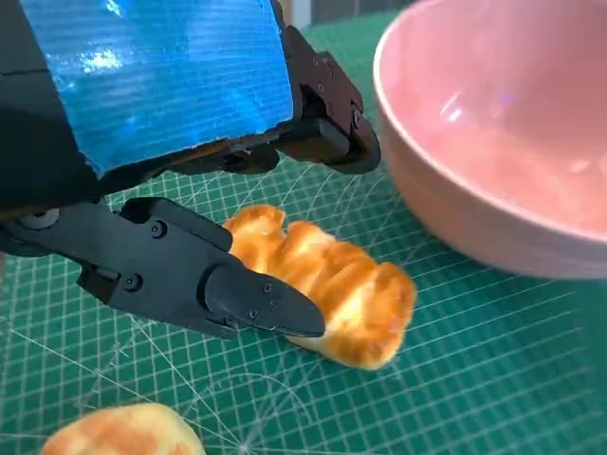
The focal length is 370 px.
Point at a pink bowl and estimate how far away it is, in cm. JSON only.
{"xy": [493, 142], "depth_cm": 27.4}
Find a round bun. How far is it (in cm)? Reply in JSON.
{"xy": [119, 432], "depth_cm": 14.8}
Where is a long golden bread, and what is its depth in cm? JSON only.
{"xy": [352, 285], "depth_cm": 18.1}
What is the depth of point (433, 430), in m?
0.185
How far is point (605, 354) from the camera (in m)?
0.204
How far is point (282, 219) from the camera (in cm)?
21.2
